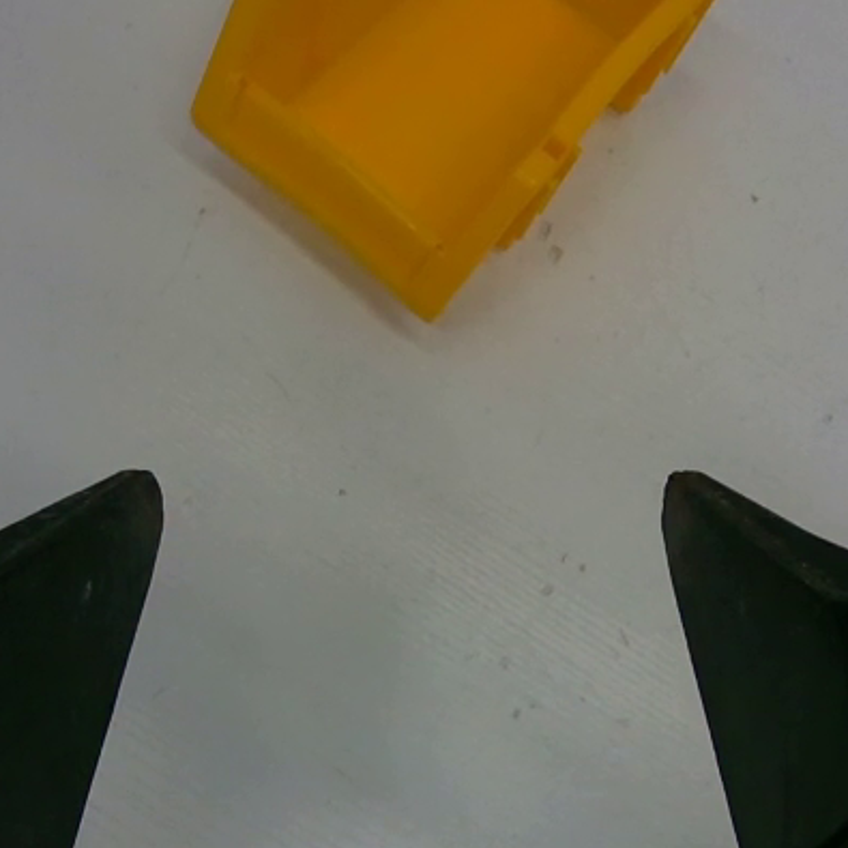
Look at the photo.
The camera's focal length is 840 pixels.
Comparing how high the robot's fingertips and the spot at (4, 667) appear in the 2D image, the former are higher.
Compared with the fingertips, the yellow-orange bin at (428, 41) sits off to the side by 0.1 cm right.
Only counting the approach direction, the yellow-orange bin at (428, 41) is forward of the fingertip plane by 27.7 cm.
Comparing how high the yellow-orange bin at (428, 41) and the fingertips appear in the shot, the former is higher.
